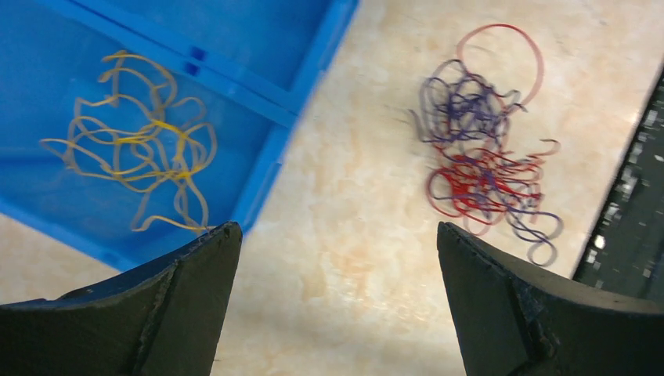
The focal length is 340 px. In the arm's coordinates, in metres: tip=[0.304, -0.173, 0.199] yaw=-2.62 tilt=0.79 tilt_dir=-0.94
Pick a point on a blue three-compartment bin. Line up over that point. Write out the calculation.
Blue three-compartment bin: at (245, 51)
Going straight down, the gripper lands at: (358, 192)
Error right in the picture ≈ -0.107 m
Error up in the picture ≈ 0.134 m
Picture right, in the arm's axes = (cos(yaw), sin(yaw)) = (cos(-2.62), sin(-2.62)) = (-0.867, -0.498)
Picture up, in the arm's axes = (-sin(yaw), cos(yaw)) = (0.498, -0.867)
Move = error right · picture right + error up · picture up = -0.107 · (-0.867, -0.498) + 0.134 · (0.498, -0.867) = (0.160, -0.063) m
New position = tip + move = (0.304, -0.173) + (0.160, -0.063) = (0.464, -0.236) m
Length of the move = √(0.160² + (-0.063)²) = 0.172 m
Lined up to begin with (within 0.02 m)? 0.172 ≥ 0.02, so no
